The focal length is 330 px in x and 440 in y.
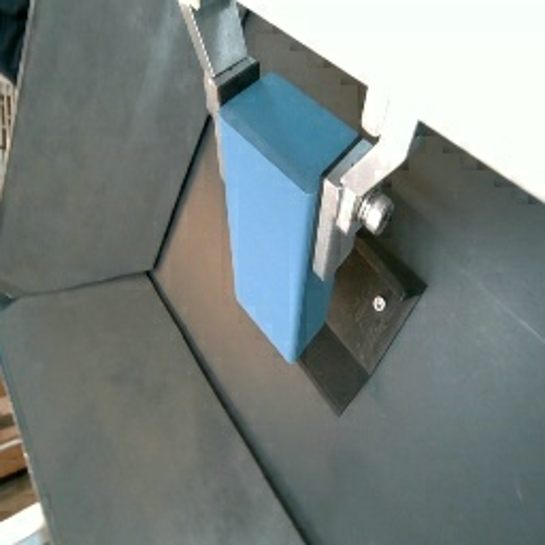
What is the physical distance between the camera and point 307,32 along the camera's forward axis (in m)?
0.087

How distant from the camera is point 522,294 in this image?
0.237 meters

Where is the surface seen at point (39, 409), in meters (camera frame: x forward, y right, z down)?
(0.411, -0.284, 0.129)

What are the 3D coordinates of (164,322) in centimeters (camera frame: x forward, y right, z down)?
(45.2, -13.8, 5.1)

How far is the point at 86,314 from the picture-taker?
465mm

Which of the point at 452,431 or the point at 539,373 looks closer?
the point at 539,373

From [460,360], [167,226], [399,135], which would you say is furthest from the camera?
[167,226]

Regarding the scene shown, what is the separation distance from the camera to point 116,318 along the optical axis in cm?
45.9

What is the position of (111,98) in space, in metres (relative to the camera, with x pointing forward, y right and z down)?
(0.398, -0.187, -0.157)

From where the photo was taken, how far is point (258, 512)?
34.8 centimetres

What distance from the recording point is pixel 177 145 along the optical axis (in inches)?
16.41

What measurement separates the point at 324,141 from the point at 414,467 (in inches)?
9.81

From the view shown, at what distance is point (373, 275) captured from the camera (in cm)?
29.3

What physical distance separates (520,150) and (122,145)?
43.5 cm

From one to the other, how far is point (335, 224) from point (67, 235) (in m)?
0.454

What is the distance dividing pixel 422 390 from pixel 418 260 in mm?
82

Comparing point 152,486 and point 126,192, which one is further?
point 126,192

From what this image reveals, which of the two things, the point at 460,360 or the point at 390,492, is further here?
the point at 390,492

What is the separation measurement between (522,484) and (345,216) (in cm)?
24.1

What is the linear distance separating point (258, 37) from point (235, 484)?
371 mm

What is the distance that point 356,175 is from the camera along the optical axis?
107 millimetres

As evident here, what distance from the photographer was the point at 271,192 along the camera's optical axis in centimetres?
12.9

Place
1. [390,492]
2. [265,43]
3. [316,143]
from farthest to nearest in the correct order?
[265,43], [390,492], [316,143]
